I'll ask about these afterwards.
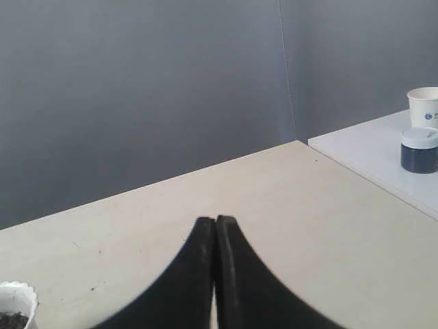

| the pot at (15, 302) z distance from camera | 35.4 centimeters |
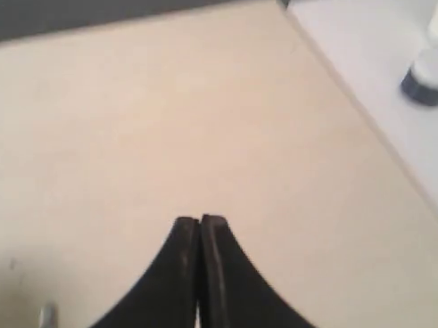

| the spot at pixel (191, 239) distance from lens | 10.1 centimeters |
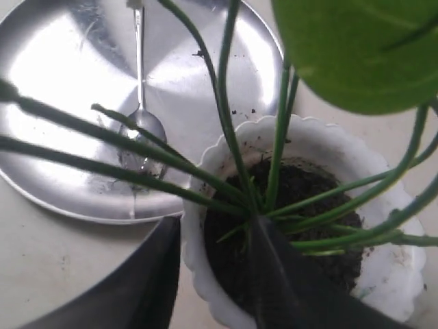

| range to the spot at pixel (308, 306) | 6.6 centimeters |
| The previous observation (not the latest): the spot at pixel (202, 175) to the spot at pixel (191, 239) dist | 39.3 centimeters |
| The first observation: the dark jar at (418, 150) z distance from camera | 54.5 centimeters |
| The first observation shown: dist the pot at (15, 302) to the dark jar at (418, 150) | 58.6 centimeters |
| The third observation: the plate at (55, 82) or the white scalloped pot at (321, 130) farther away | The plate |
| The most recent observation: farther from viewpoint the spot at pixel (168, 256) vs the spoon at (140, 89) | The spoon at (140, 89) |
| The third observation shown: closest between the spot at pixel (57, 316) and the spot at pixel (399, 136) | The spot at pixel (57, 316) |
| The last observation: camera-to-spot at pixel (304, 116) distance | 30.3 centimeters |
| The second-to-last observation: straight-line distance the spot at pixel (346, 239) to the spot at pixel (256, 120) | 17.3 centimeters |
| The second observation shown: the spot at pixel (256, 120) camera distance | 54.0 centimeters |
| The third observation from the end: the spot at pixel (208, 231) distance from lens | 10.1 centimeters |
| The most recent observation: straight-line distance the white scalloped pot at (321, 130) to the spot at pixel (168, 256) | 13.5 centimeters |
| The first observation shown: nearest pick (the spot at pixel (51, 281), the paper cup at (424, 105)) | The spot at pixel (51, 281) |
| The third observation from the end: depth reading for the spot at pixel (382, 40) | 85.1 centimeters |
